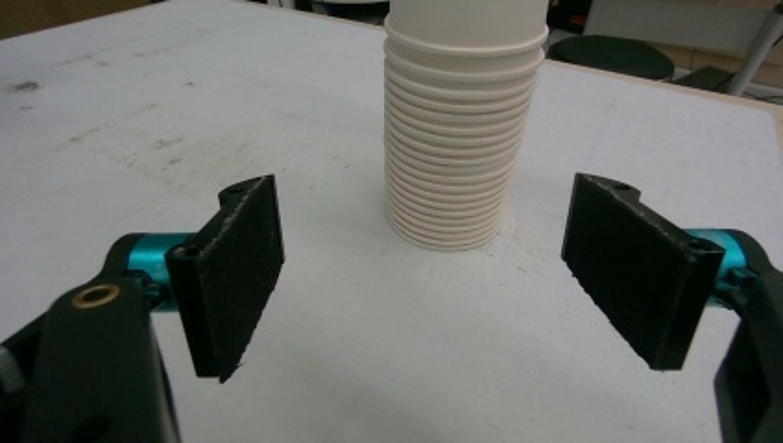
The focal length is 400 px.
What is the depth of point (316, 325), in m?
0.19
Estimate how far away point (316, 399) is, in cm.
16.3
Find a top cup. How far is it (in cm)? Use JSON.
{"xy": [473, 28], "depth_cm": 15.0}
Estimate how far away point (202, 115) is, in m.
0.35
